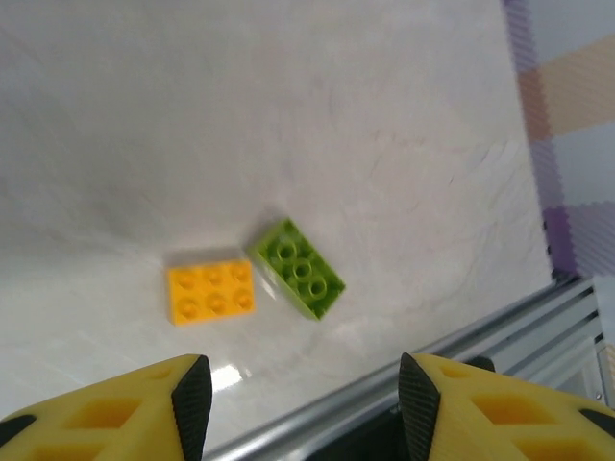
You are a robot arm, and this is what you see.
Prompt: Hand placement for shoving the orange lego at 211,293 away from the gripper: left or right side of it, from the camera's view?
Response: Right.

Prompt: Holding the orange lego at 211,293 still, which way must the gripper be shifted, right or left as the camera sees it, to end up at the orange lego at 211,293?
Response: Left.

